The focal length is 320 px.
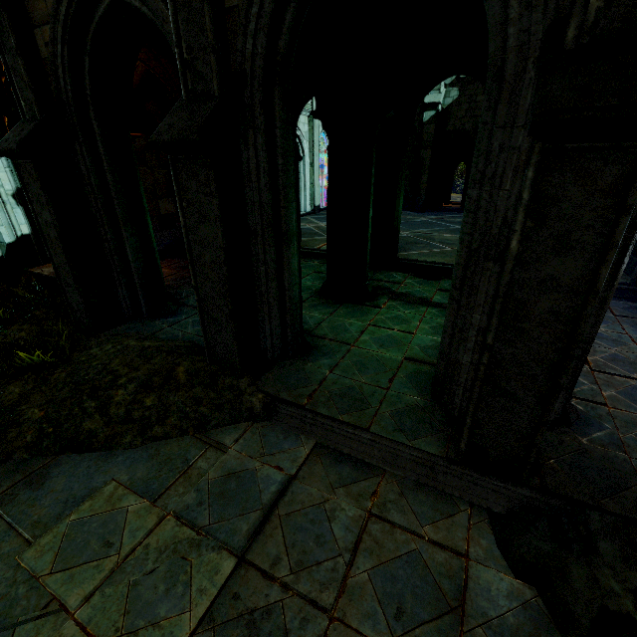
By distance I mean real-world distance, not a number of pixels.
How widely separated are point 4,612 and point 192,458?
60.5 inches

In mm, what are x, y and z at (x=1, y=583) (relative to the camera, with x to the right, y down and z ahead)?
(-2348, 1965, 2359)

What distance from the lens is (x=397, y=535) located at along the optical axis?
2.68m

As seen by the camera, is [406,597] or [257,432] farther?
[257,432]

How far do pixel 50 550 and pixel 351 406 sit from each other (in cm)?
294

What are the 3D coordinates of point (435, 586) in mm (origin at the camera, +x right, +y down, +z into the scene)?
(867, 1989, 2361)

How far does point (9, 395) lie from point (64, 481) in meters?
1.81

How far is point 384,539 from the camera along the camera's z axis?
104 inches

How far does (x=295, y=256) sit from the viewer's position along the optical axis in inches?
163

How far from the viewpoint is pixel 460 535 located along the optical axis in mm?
2648

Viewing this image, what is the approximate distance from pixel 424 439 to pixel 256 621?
208cm

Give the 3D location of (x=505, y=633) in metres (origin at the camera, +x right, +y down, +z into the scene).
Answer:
(1.23, 2.08, 2.10)

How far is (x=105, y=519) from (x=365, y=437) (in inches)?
98.1

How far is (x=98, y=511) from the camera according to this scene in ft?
9.29

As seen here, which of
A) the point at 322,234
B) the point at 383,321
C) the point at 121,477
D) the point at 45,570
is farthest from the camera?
the point at 322,234

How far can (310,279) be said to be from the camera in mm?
8086

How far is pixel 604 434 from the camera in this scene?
3355mm

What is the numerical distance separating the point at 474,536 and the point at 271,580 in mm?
1686

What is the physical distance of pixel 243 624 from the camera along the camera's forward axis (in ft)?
7.11

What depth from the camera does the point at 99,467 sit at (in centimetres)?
327

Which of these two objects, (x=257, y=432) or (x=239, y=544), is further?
(x=257, y=432)

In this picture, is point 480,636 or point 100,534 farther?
point 100,534

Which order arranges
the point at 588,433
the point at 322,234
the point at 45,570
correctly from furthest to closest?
1. the point at 322,234
2. the point at 588,433
3. the point at 45,570
